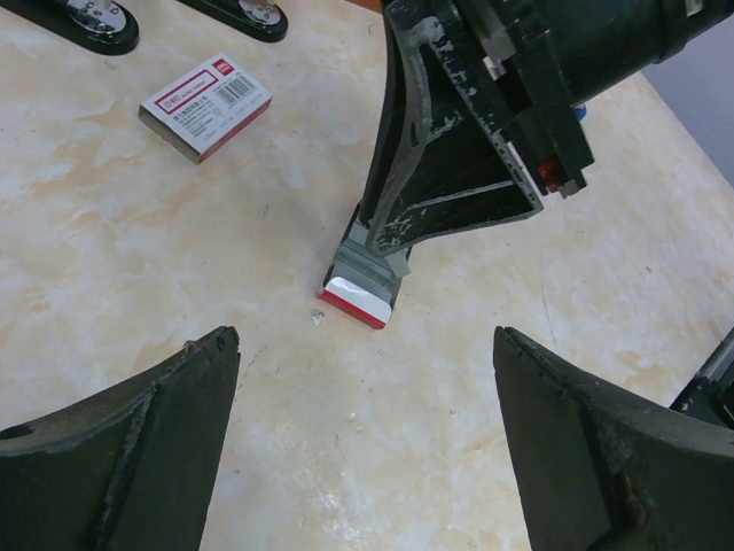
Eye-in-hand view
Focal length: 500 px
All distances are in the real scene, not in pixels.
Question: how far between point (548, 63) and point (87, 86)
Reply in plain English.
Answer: Best guess: 229 mm.

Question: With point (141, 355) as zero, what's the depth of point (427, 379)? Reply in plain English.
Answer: 61 mm more distance.

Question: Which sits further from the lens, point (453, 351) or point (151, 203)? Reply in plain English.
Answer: Point (453, 351), by depth.

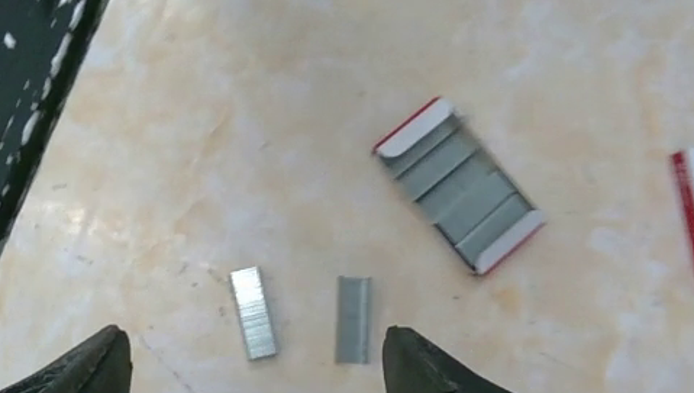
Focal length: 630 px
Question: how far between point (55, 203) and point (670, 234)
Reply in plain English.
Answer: Best guess: 274 mm.

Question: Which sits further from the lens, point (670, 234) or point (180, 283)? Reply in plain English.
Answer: Point (670, 234), by depth.

